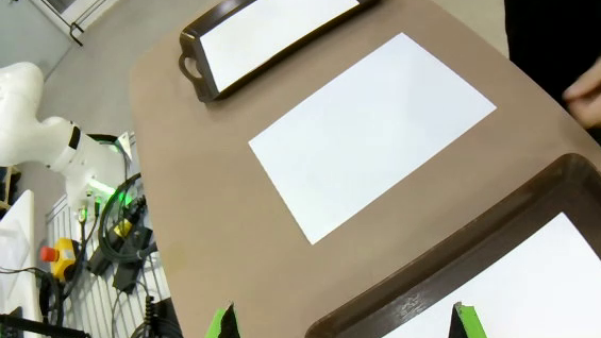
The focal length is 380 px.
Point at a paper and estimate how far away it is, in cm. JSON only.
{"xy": [398, 107], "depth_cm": 52.0}
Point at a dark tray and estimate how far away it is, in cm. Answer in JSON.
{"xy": [568, 187], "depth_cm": 39.7}
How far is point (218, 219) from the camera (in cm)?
54.0
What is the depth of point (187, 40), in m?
0.736
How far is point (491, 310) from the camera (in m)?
0.375
